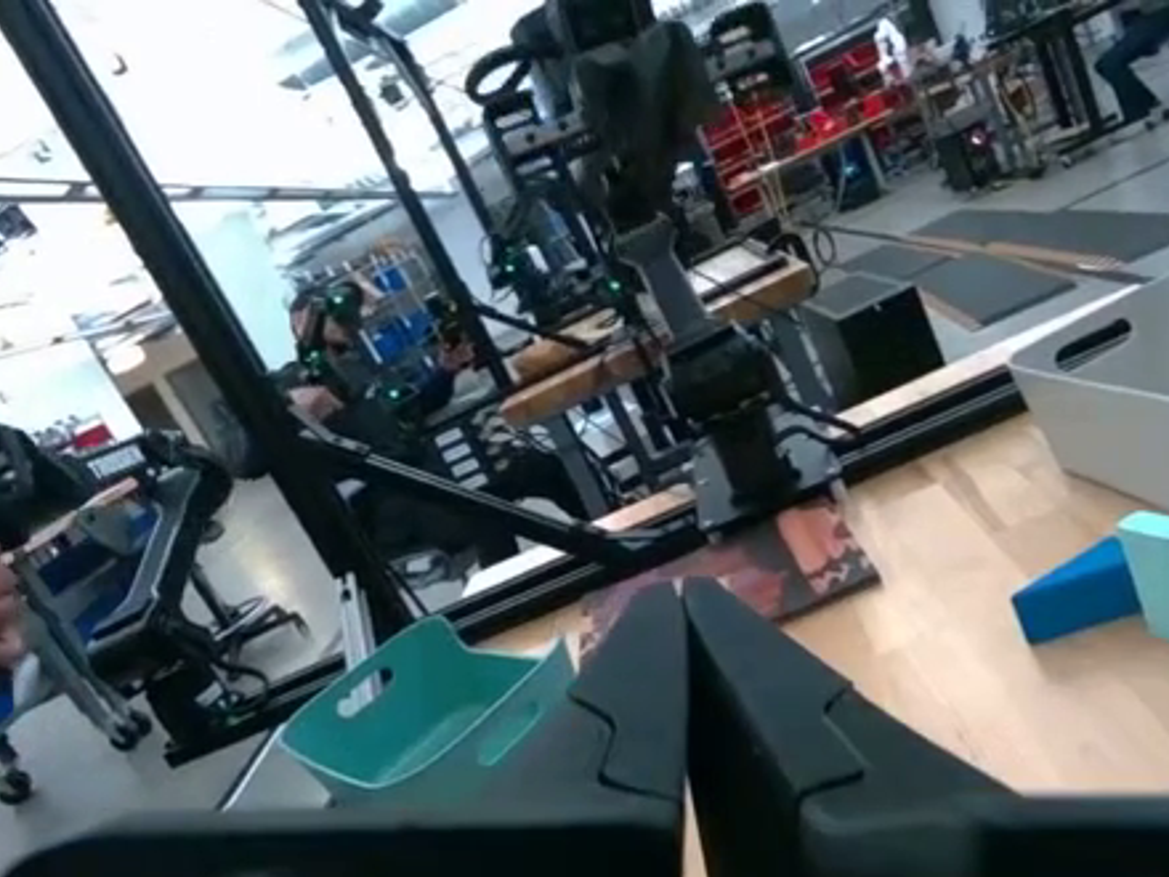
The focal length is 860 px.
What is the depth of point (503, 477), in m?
2.16
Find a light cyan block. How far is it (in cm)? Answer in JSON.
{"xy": [1159, 540], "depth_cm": 36.5}
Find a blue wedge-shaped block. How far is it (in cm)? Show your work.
Pixel: (1082, 596)
Opposite edges: (1065, 565), (1084, 629)
Size in the image = √((1084 − 1065)² + (629 − 565)²) = 67 px
Real size ≈ 3.4 cm
Depth = focal length × real size / size in the image = 860 × 3.4 / 67 = 43.6 cm
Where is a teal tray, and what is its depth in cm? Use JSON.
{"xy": [405, 732], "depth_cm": 62.9}
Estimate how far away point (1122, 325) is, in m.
0.59
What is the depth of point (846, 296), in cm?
272.4
